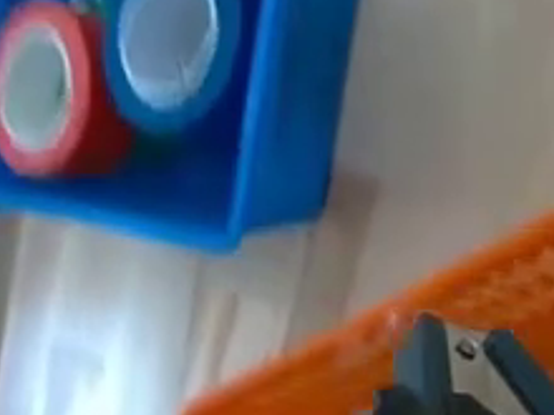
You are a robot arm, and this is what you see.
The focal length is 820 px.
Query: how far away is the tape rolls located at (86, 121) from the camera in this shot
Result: Looks like 288 millimetres.
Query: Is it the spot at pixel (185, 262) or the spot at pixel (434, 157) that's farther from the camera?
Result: the spot at pixel (185, 262)
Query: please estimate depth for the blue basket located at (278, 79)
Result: The depth is 242 millimetres.
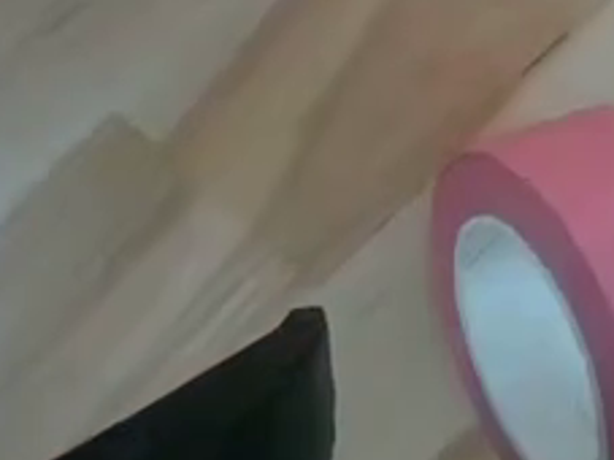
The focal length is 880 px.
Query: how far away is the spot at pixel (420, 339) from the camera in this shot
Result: Looks like 155 millimetres.
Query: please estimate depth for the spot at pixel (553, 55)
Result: The depth is 136 millimetres.
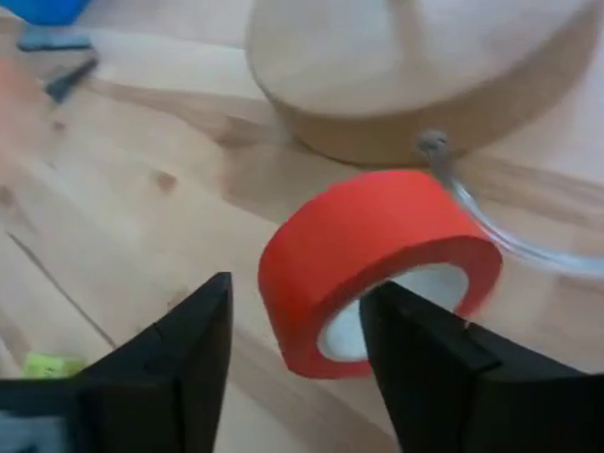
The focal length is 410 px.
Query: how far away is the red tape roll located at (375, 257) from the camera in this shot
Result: Looks like 88 millimetres.
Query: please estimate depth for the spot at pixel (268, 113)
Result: The depth is 211 millimetres.
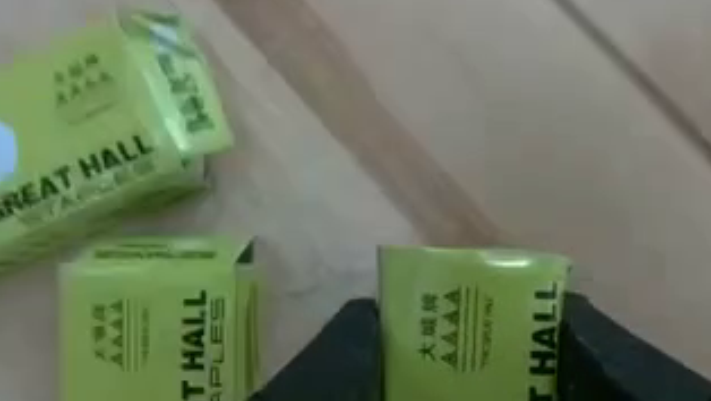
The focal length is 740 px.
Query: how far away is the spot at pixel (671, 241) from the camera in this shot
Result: Looks like 119 millimetres.
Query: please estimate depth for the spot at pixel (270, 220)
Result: The depth is 130 millimetres.
